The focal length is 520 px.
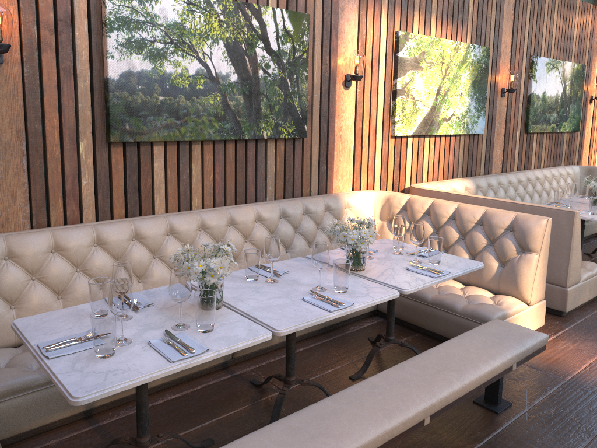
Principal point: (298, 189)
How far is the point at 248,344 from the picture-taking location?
201cm

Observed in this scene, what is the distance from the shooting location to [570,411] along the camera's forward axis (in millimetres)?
2769

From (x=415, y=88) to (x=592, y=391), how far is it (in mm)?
3118

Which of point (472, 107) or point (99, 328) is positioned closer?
point (99, 328)

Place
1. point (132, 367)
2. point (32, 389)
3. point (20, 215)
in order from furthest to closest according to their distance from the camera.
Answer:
point (20, 215) → point (32, 389) → point (132, 367)

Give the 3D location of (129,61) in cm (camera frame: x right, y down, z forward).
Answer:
(-107, -80, 325)

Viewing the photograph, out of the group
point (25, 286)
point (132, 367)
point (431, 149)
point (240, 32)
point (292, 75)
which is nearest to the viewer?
point (132, 367)

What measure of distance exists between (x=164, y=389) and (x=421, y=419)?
1501mm

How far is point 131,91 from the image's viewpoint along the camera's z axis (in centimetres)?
328

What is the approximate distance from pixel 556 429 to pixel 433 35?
389 cm

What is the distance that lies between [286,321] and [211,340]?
35 centimetres

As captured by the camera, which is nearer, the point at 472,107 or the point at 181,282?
the point at 181,282

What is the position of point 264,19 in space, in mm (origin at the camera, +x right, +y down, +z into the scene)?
(-256, -1271, 3866)

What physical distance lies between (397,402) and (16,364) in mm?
1847

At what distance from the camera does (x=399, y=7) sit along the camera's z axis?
4.93 meters

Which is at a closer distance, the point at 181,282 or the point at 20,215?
the point at 181,282

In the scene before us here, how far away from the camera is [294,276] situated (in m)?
2.81

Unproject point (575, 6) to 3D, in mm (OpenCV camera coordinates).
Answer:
(3937, -2604, 7341)

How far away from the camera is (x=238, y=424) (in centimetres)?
260

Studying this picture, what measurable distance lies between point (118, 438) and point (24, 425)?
0.50m

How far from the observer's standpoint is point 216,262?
87.4 inches

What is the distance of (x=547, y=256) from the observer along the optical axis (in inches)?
145

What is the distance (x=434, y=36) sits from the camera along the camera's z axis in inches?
210
